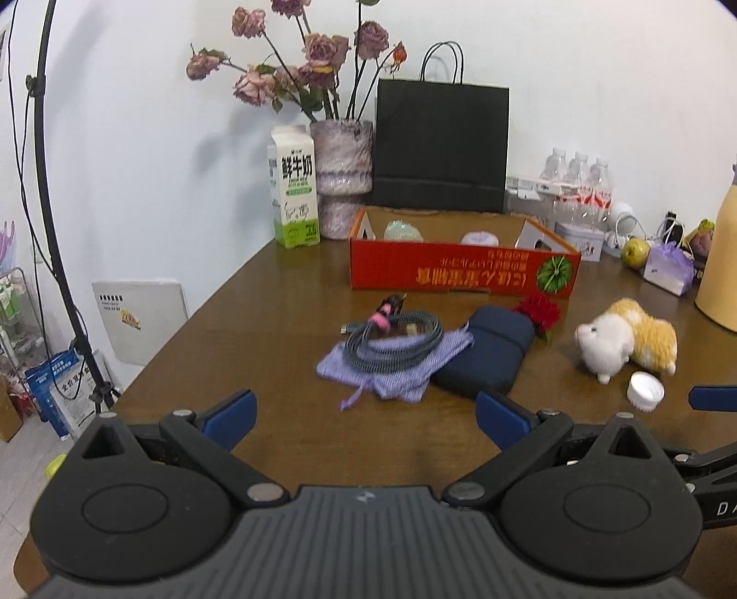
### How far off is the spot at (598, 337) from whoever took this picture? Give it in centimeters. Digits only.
27.7

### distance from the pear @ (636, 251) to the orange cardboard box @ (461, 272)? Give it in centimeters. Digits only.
46.7

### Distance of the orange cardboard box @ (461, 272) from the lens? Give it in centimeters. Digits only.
44.0

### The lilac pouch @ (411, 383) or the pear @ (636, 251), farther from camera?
pear

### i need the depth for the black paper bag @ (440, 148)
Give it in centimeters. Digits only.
58.6

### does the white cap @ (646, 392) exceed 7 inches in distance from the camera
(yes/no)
yes

